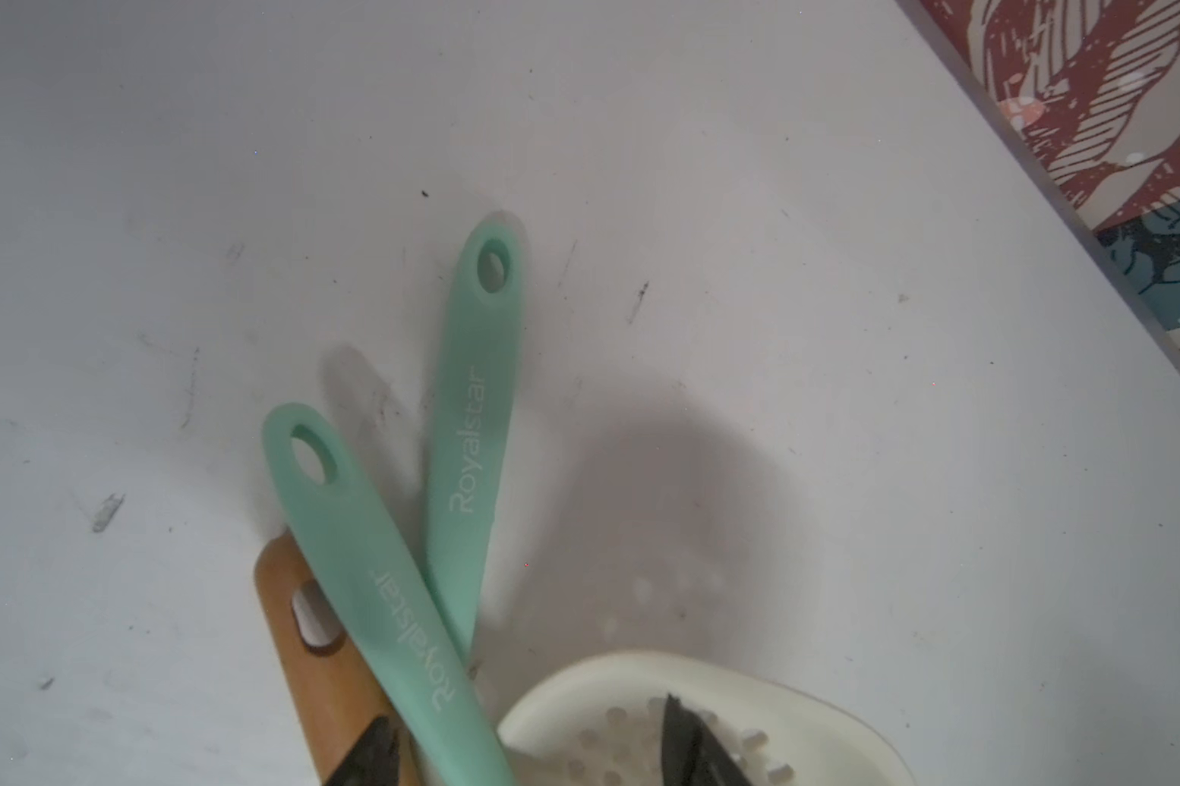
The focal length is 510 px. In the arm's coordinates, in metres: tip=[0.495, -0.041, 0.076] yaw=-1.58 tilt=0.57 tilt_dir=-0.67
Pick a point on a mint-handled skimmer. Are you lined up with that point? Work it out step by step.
Mint-handled skimmer: at (345, 529)
Spot straight below the gripper: (472, 644)
Error right in the picture: about -0.031 m
Error up in the picture: about 0.032 m
Picture right, in the arm's axes = (cos(yaw), sin(yaw)) = (cos(-1.58), sin(-1.58)) = (-0.009, -1.000)
Picture up, in the arm's axes = (-sin(yaw), cos(yaw)) = (1.000, -0.009)
Move = error right * picture right + error up * picture up = -0.031 * (-0.009, -1.000) + 0.032 * (1.000, -0.009) = (0.032, 0.031) m
Goal = tip + move = (0.495, -0.041) + (0.032, 0.031) = (0.527, -0.010) m
Length of the move = sqrt(0.032^2 + 0.031^2) = 0.045 m
Lined up (within 0.02 m)? 0.045 >= 0.02, so no
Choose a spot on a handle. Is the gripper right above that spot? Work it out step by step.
Handle: at (481, 320)
Spot straight below the gripper: (472, 644)
Error right in the picture: about 0.003 m
Error up in the picture: about 0.080 m
Picture right, in the arm's axes = (cos(yaw), sin(yaw)) = (cos(-1.58), sin(-1.58)) = (-0.009, -1.000)
Picture up, in the arm's axes = (-sin(yaw), cos(yaw)) = (1.000, -0.009)
Move = error right * picture right + error up * picture up = 0.003 * (-0.009, -1.000) + 0.080 * (1.000, -0.009) = (0.080, -0.004) m
Goal = tip + move = (0.495, -0.041) + (0.080, -0.004) = (0.575, -0.045) m
Length of the move = sqrt(0.080^2 + (-0.004)^2) = 0.080 m
Lined up (within 0.02 m)? 0.080 >= 0.02, so no
